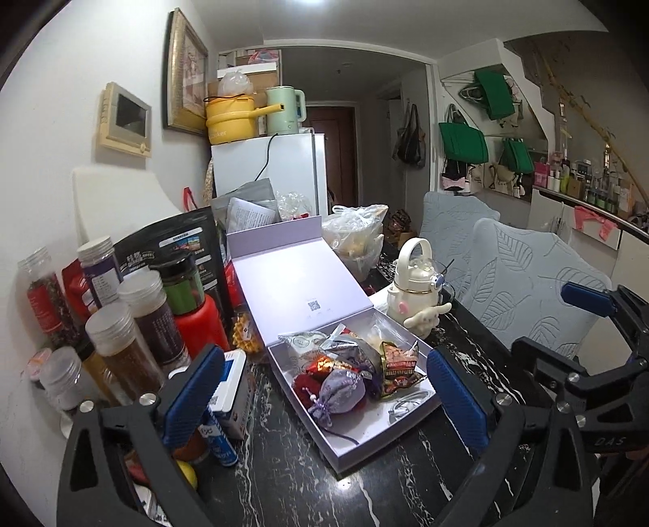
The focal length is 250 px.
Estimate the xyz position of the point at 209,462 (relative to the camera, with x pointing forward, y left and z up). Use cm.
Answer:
(24.3, 15.7, -26.0)

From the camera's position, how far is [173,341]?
0.843 ft

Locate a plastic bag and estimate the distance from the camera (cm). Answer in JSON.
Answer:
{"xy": [357, 239], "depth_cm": 60.9}

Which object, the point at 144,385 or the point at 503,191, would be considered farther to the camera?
the point at 503,191

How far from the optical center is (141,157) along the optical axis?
1.553 feet

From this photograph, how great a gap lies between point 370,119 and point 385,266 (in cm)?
320.2

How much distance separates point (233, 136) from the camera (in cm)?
89.1

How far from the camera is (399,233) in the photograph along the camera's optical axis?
2.498 m

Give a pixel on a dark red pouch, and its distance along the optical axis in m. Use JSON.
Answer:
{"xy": [304, 385], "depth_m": 0.316}

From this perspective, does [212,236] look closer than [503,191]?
Yes

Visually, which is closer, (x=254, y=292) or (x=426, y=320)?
(x=426, y=320)

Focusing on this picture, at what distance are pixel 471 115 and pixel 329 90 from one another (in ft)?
6.393

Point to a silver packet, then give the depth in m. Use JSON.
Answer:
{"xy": [349, 349], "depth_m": 0.387}

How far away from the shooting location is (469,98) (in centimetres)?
150.7

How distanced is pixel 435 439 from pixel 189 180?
110.3 cm

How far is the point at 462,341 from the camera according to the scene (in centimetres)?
44.1

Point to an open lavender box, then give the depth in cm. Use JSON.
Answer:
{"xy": [357, 458], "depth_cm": 24.6}

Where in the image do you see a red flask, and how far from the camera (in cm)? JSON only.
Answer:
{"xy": [199, 320], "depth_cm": 31.7}

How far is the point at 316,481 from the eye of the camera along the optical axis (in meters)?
0.231

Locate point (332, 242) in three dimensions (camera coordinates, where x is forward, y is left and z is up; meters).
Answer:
(0.593, -0.021, 0.076)

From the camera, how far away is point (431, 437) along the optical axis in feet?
0.893

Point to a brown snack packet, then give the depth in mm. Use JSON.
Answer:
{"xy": [400, 365], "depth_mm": 342}

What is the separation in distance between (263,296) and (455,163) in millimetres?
1983
